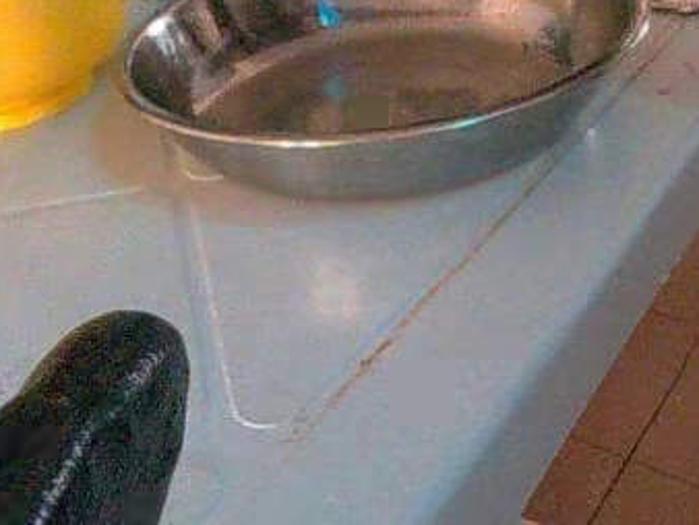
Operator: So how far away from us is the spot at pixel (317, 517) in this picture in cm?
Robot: about 14.8 centimetres
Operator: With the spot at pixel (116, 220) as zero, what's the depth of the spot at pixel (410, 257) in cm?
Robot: about -3.9 centimetres
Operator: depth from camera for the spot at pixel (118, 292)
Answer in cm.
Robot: about 22.0 centimetres
